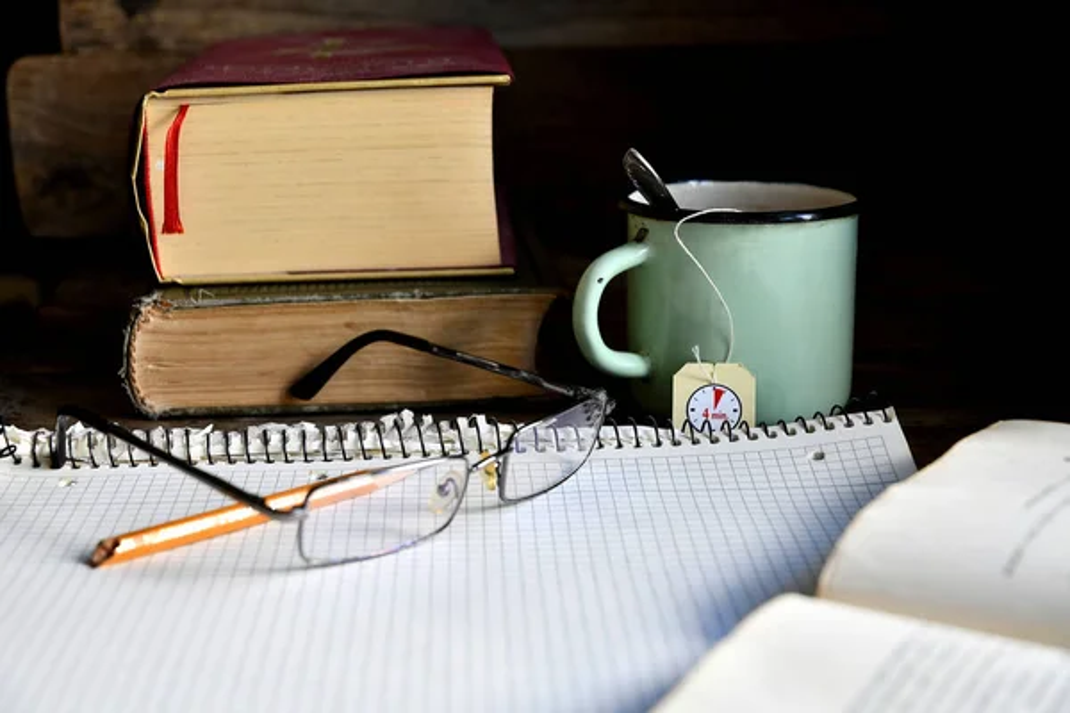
I'm about to grab the orange pencil. How wide is it?
My estimate is 0.8 cm.
I'd like to know the distance between the old worn book at (327,316) and the eyeglasses at (400,485).
Around 11.8 cm, point to point.
closer to camera: the eyeglasses or the old worn book at (327,316)?
the eyeglasses
Say the depth of the hardcover book with maroon cover at (325,159).
I'd estimate 72.2 cm.
Edge to edge, how wide is the green enamel mug?
Probably around 8.3 cm.
